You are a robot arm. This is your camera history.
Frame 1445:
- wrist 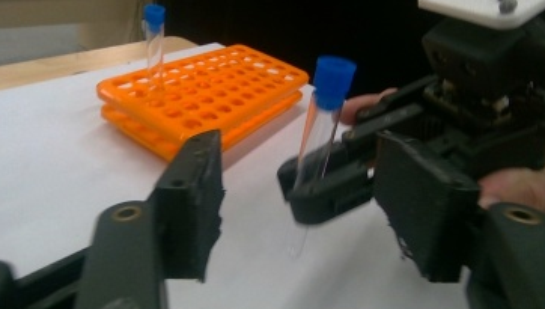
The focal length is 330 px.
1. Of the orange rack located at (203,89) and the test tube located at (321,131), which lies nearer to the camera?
test tube
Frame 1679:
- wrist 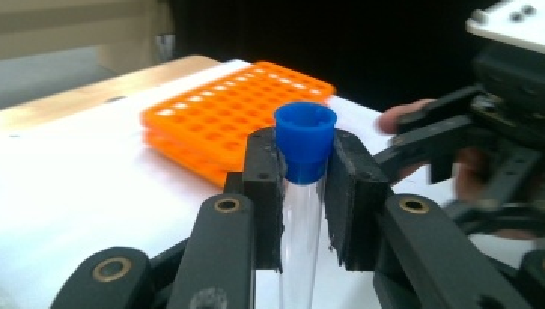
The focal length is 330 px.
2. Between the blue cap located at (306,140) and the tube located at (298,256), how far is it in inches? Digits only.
1.6
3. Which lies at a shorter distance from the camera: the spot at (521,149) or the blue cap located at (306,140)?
blue cap located at (306,140)
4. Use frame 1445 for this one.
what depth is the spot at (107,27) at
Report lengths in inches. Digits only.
66.9
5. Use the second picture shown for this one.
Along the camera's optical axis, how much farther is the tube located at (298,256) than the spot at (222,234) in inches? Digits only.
1.8
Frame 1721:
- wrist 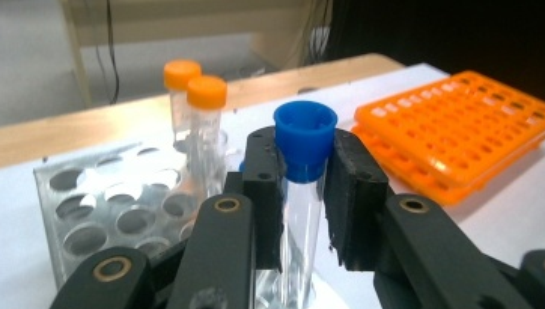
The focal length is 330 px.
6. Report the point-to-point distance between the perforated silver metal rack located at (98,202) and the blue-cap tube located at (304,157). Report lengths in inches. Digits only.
4.9
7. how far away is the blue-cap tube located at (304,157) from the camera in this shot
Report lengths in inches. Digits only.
3.9
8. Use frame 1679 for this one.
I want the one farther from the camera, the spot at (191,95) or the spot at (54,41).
spot at (54,41)
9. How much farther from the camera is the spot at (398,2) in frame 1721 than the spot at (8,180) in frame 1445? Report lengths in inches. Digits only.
40.0
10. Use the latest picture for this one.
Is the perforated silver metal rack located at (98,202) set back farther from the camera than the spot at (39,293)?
No
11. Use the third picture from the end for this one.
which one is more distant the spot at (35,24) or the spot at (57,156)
spot at (35,24)
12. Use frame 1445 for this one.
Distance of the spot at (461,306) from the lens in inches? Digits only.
9.8
